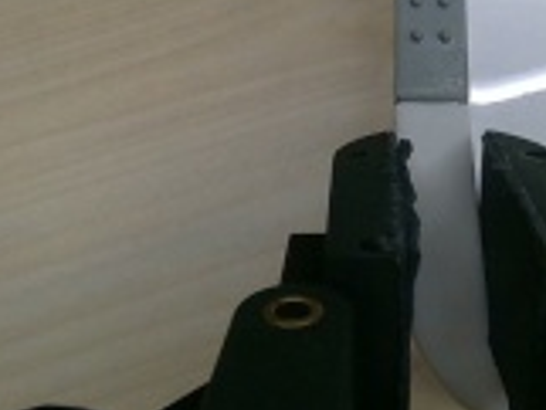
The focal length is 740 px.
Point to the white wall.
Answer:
(445, 232)

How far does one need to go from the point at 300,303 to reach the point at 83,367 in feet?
0.376

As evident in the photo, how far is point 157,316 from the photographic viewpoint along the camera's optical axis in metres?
0.179

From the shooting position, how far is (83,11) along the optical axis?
209 mm

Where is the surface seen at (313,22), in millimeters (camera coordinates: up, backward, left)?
(51, -201, -12)

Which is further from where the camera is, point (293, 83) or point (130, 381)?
point (293, 83)

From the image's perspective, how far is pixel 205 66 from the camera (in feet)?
0.655

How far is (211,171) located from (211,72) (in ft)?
0.093

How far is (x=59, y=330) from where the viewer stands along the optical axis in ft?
0.591

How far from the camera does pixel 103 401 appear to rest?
0.174m

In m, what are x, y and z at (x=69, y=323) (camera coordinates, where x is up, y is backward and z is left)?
(-0.027, -0.180, 0.046)

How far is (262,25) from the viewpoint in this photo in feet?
0.663

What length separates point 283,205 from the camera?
0.184m

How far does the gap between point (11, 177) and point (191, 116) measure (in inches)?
1.84

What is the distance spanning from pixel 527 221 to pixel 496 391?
0.024 m

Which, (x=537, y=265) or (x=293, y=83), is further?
(x=293, y=83)

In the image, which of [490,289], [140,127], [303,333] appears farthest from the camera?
[140,127]

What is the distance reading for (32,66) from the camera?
20.5 centimetres
